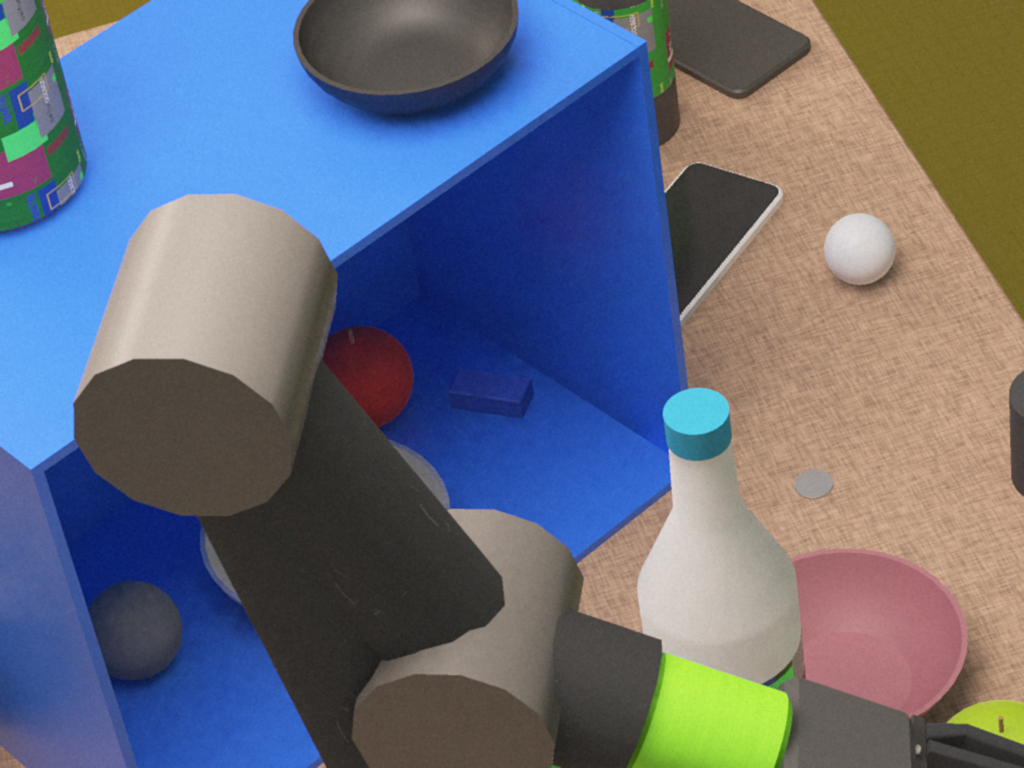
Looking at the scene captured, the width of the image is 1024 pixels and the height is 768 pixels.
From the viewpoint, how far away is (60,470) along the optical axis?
1839mm

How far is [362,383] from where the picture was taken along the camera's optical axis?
73.70 inches

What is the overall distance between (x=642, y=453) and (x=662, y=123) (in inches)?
11.27

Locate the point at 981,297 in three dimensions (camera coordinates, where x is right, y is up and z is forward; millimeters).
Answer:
(281, 52, 1937)

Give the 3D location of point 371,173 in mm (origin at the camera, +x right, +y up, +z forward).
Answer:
(-69, 104, 1601)

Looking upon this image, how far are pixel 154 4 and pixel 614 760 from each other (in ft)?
2.044

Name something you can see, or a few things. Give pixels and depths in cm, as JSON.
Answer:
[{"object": "ball", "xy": [135, 629], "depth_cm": 175.4}, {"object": "bowl", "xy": [403, 49], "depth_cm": 166.4}]

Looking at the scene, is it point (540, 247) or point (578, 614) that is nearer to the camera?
point (578, 614)

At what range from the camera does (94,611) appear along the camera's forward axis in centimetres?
176.5

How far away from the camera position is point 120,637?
5.753 feet

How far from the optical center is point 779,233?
2002mm

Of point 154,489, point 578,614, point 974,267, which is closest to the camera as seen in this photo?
point 154,489

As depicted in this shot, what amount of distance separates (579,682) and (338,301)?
71.6 cm

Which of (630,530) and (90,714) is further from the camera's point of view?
(630,530)

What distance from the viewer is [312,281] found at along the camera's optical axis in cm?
117.3

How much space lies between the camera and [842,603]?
1.756 m

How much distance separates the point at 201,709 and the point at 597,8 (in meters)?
0.520

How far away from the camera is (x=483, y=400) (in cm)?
190.1
